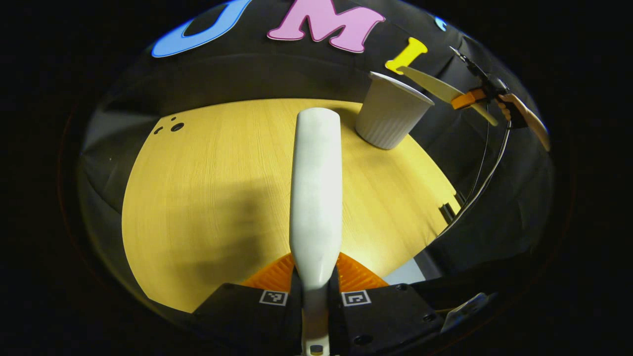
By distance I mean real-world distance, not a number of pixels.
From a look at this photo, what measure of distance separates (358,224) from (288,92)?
60.0 cm

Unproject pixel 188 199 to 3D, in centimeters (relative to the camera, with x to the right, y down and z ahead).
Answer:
(-26.0, 4.2, 24.4)

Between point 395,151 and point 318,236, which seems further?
point 395,151

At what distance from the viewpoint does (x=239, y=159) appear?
0.34 m

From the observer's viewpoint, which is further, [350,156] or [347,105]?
[347,105]

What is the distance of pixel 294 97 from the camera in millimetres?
586

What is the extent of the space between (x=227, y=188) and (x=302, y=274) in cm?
26.2

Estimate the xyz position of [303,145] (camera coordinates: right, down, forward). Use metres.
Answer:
(-0.010, -0.032, 0.123)

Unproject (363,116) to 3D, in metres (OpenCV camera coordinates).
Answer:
(0.151, -0.230, 0.444)

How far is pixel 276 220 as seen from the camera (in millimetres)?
269

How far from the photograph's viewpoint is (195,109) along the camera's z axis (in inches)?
17.05

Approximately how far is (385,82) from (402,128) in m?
0.17

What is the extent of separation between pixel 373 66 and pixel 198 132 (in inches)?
28.43

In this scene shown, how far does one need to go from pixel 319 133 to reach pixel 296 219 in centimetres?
7.9

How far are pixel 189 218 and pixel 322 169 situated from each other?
28.3 centimetres

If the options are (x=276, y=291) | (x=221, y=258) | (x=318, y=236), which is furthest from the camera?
(x=221, y=258)

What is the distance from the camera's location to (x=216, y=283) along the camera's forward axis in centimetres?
16.8

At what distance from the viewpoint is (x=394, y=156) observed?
18.98 inches

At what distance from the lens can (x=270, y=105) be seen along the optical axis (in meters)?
0.52

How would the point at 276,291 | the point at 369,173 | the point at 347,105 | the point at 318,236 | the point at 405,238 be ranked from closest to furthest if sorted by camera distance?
the point at 276,291, the point at 318,236, the point at 405,238, the point at 369,173, the point at 347,105

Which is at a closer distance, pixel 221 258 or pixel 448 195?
pixel 221 258

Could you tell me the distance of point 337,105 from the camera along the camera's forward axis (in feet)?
2.07

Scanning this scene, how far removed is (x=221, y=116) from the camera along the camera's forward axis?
427mm
